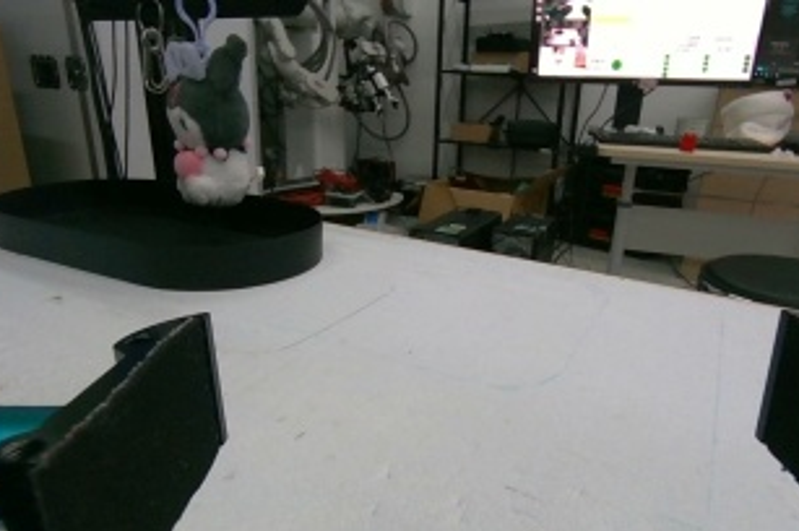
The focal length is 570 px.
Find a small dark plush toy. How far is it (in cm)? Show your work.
Location: (209, 110)
Edges: (205, 65), (216, 203)
Apparent span = √((216 - 205)² + (203 - 65)²) = 138 px
True span ≈ 10.1 cm
Distance = focal length × true span / apparent span = 570 × 10.1 / 138 = 41.7 cm
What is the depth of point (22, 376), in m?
0.26
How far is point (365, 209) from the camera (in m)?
2.93
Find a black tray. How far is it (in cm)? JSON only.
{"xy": [97, 240], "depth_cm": 37.5}
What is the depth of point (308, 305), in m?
0.35
